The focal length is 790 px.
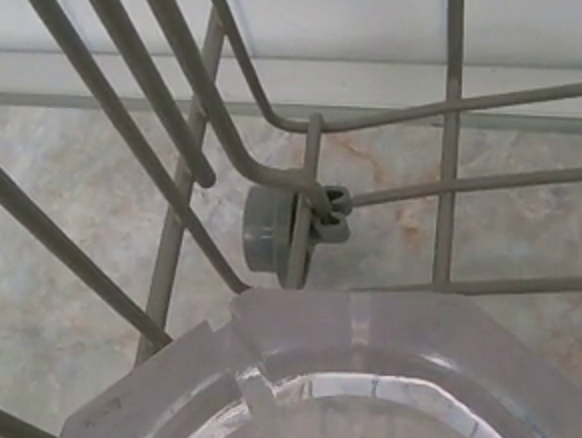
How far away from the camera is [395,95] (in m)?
0.29

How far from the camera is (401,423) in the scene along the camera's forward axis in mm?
95

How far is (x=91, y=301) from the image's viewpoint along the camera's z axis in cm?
26.8

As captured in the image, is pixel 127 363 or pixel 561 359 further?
pixel 127 363

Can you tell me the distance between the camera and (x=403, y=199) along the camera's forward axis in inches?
10.15

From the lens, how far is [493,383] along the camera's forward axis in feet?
0.29

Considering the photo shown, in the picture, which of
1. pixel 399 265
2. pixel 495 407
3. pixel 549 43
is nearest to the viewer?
pixel 495 407

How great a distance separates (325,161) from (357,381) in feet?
0.60

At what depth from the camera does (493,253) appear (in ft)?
0.80

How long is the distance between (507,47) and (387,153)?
0.07 metres

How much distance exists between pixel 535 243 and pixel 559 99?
5.8 cm

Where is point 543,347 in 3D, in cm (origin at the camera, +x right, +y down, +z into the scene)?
(7.5, 3.8, 22.6)

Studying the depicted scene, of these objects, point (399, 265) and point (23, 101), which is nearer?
point (399, 265)

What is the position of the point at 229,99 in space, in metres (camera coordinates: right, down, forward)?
(-0.023, -0.044, 0.302)

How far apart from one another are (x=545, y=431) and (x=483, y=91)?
8.63 inches

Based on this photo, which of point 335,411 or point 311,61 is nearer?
point 335,411

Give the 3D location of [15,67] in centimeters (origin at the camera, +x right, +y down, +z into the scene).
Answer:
(-11.4, -6.2, 33.8)

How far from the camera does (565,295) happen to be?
0.23 m

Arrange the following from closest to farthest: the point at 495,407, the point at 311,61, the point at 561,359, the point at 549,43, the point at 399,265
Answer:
1. the point at 495,407
2. the point at 561,359
3. the point at 399,265
4. the point at 549,43
5. the point at 311,61

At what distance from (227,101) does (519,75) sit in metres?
0.11

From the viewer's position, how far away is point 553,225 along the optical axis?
0.24 m

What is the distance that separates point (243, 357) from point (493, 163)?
18.5cm

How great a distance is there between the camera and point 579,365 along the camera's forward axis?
0.22m
